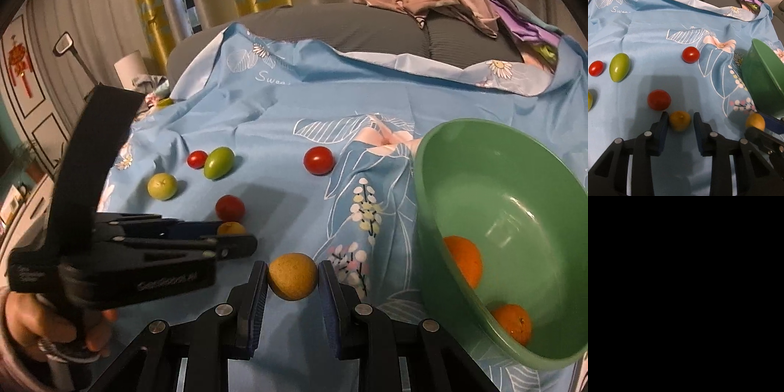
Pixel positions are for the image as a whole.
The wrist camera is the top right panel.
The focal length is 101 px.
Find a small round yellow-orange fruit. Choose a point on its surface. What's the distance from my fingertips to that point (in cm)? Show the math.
Where the fingertips would meet: at (682, 116), depth ≈ 13.1 cm
Small round yellow-orange fruit: at (680, 121), depth ≈ 10.7 cm
Ahead = object depth − fingertip depth = 10.7 − 13.1 = -2.4 cm
Right of the fingertips ≈ -0.3 cm
Down from the fingertips ≈ -0.1 cm
Straight-line distance = √(ahead² + right² + down²) = √((-2.4)² + (-0.3)² + (-0.1)²) = 2.4 cm
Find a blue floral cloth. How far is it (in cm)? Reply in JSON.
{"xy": [653, 36], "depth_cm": 16.1}
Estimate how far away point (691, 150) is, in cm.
11.0
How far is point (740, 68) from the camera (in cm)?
21.4
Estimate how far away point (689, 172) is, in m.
0.093
